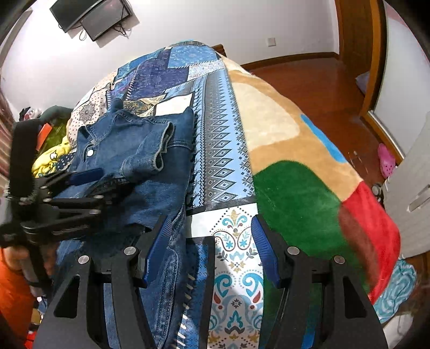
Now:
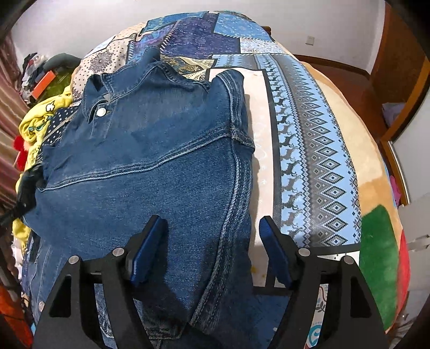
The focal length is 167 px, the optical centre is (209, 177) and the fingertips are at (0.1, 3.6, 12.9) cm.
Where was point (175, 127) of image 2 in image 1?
[132, 155]
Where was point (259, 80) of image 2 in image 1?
[187, 102]
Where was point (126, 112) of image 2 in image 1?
[105, 149]
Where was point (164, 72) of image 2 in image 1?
[123, 117]
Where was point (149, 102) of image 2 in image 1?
[117, 140]
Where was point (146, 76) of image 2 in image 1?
[112, 123]
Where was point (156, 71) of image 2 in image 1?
[118, 118]
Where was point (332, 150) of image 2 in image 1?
[225, 133]
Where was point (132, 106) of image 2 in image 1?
[108, 145]
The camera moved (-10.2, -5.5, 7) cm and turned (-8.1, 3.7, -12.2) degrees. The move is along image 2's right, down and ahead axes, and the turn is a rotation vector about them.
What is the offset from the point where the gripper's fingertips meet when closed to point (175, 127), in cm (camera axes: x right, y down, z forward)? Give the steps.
In image 1: (132, 155)
Lens distortion: too large to triangulate
Estimated depth ~ 17.9 cm
Right of the camera ~ -3.8 cm
Down from the camera ~ -5.7 cm
Offset = (right, down, depth) - fingertips = (-3.8, -5.7, 17.9) - (0.1, 3.6, 12.9) = (-3.9, -9.3, 5.0) cm
If I closed now, would that point be between the fingertips? no
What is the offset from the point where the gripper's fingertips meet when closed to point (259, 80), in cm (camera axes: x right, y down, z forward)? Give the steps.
In image 1: (187, 102)
Lens distortion: too large to triangulate
Estimated depth ~ 20.9 cm
Right of the camera ~ 7.5 cm
Down from the camera ~ -14.6 cm
Offset = (right, down, depth) - fingertips = (7.5, -14.6, 20.9) - (0.1, 3.6, 12.9) = (7.4, -18.2, 8.0) cm
If I closed now, would that point be between the fingertips? no
